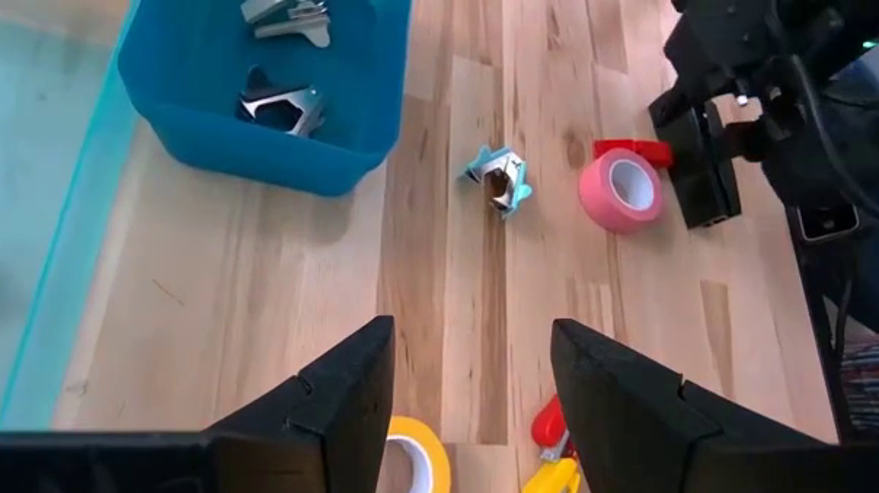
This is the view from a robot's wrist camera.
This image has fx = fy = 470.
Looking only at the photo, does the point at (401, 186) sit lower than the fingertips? No.
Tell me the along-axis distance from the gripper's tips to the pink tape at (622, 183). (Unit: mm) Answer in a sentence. The pink tape at (622, 183) lies ahead of the gripper tips, along the gripper axis, by 268 millimeters.
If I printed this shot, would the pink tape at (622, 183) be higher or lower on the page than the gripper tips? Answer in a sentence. The pink tape at (622, 183) is higher in the shot.
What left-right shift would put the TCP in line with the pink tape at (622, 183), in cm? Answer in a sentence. The arm's lateral step to align the jaws with the pink tape at (622, 183) is 13.4 centimeters right.
